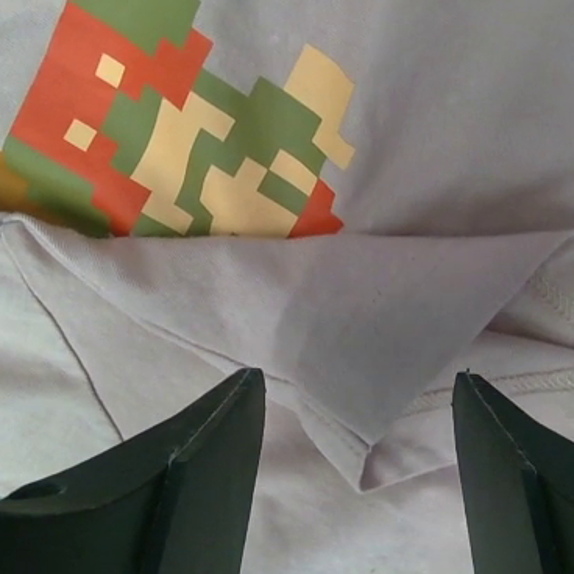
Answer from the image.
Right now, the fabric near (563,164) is 7.7 cm from the gripper tips.
